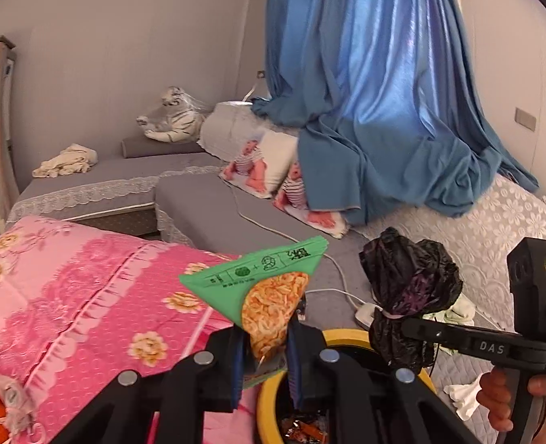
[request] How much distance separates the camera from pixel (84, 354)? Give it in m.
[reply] 0.207 meters.
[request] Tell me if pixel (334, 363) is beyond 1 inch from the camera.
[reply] Yes.
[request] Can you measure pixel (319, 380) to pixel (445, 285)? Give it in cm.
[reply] 18.2 centimeters.
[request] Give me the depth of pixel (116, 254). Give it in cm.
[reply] 39.9 centimeters.
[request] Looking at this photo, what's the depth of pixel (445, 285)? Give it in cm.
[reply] 18.0 centimeters.
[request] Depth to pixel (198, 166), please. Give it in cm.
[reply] 161.3 centimeters.
